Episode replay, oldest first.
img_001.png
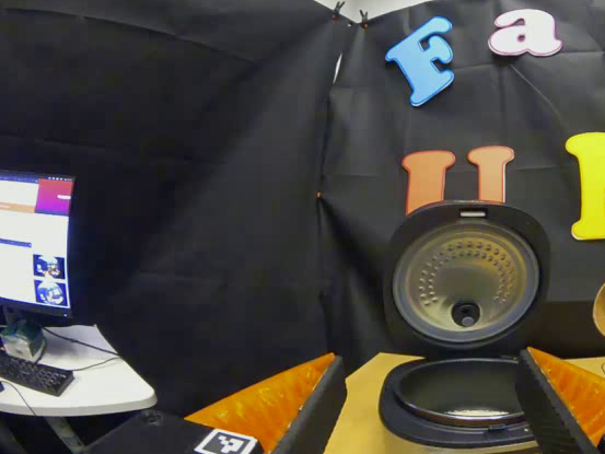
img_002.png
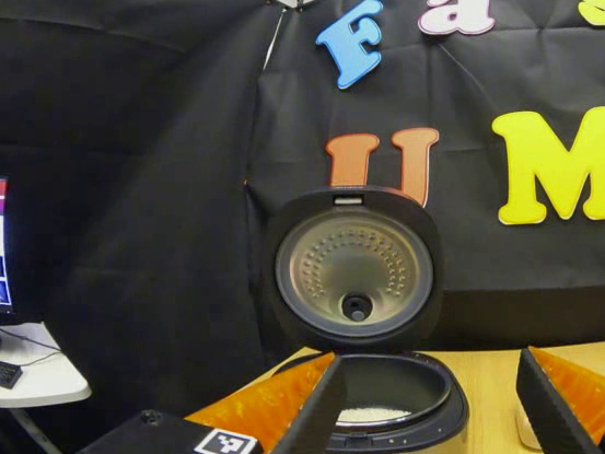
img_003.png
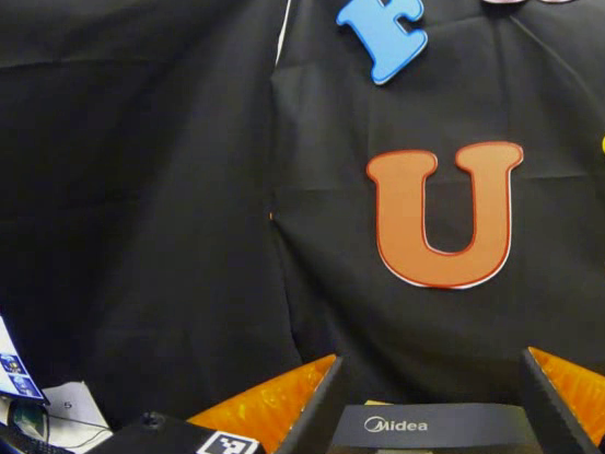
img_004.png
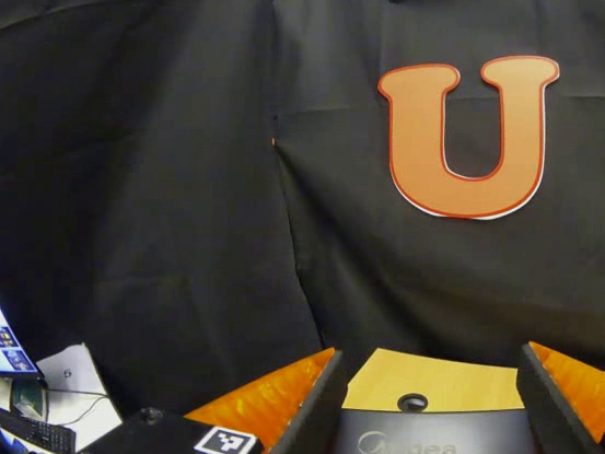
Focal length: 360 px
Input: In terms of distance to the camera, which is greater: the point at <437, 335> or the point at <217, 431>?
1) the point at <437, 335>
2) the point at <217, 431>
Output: 1) the point at <437, 335>
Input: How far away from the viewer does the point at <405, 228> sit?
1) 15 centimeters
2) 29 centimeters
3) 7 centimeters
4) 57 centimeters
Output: 4) 57 centimeters
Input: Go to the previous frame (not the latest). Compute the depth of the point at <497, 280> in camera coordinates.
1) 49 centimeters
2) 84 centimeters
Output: 1) 49 centimeters
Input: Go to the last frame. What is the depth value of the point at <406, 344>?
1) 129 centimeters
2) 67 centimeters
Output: 2) 67 centimeters
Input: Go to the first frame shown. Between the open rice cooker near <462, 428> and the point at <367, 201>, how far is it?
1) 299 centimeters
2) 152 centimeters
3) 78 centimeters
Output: 3) 78 centimeters
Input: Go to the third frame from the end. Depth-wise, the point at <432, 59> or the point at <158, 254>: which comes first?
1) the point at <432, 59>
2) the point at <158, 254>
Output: 1) the point at <432, 59>
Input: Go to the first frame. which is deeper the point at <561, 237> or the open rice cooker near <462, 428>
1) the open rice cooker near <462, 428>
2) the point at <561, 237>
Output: 2) the point at <561, 237>
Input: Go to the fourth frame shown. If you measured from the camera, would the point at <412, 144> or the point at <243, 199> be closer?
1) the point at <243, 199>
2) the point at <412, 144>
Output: 2) the point at <412, 144>
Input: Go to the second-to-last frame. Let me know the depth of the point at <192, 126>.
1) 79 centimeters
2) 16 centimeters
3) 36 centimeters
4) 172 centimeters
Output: 1) 79 centimeters
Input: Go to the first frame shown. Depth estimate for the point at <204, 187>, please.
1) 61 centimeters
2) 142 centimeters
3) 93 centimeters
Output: 3) 93 centimeters
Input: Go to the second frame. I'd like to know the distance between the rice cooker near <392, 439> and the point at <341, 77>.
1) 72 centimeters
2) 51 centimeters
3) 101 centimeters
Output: 3) 101 centimeters
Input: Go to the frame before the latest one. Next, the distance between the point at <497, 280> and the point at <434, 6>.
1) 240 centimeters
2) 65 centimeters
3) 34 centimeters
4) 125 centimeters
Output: 2) 65 centimeters
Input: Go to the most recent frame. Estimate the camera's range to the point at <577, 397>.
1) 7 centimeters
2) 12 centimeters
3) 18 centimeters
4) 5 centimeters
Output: 1) 7 centimeters
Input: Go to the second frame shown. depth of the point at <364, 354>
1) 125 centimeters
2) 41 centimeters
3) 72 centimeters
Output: 2) 41 centimeters
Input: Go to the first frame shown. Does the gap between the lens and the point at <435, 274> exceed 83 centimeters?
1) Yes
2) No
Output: 2) No
